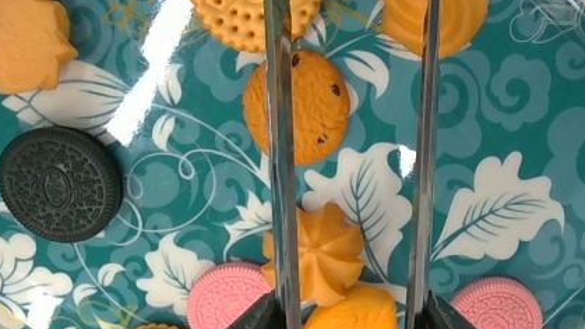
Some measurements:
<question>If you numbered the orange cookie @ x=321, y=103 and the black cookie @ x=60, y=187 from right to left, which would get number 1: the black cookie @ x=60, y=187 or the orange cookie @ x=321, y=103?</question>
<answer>the orange cookie</answer>
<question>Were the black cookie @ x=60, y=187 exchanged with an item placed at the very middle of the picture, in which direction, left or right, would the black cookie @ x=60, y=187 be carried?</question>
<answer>right</answer>
